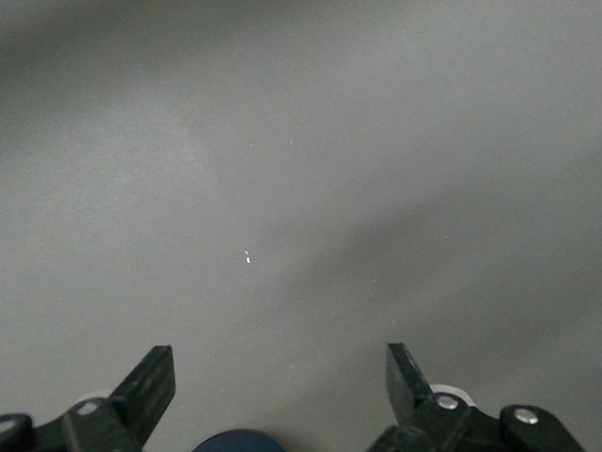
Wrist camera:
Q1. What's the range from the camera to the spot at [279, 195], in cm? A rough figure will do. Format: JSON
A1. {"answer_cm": 44}

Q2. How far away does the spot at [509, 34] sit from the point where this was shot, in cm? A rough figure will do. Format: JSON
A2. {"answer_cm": 46}

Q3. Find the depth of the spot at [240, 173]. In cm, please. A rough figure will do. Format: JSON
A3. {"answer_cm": 43}

